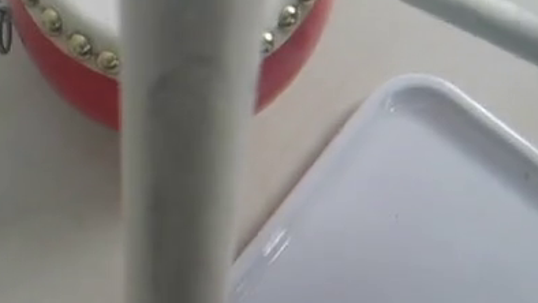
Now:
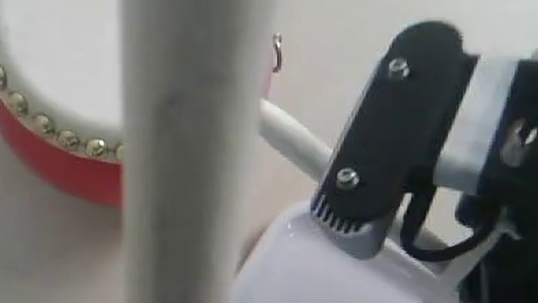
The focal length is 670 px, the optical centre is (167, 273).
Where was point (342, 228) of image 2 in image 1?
moved
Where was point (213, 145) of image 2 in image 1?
moved
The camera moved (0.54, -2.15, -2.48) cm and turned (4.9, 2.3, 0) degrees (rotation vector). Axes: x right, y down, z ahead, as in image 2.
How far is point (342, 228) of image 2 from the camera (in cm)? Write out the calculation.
Same point in image 1: it moved, so can't triangulate
Depth ≈ 21.8 cm
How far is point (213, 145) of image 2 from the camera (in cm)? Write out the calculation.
Same point in image 1: it moved, so can't triangulate
Depth ≈ 6.8 cm
